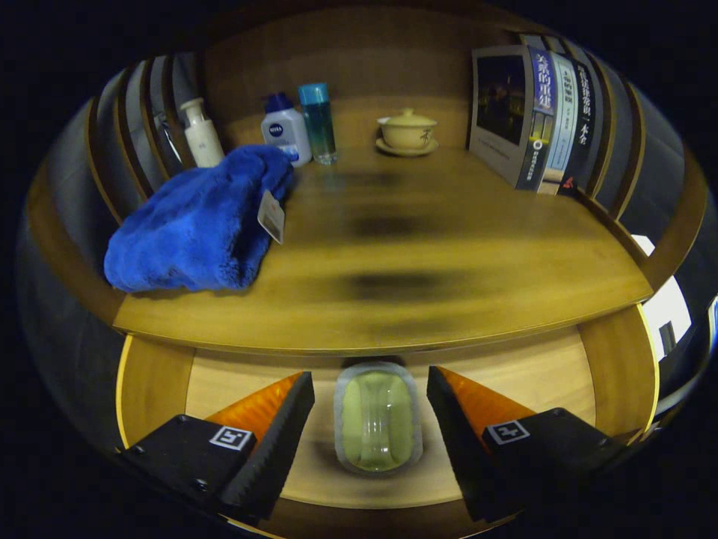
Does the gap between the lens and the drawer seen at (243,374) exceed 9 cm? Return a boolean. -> true
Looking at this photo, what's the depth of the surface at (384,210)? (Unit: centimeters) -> 20.1
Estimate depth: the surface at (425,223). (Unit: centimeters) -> 18.3
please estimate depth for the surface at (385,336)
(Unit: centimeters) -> 12.0
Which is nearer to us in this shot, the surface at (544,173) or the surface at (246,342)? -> surface at (246,342)
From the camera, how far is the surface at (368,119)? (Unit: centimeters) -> 29.9
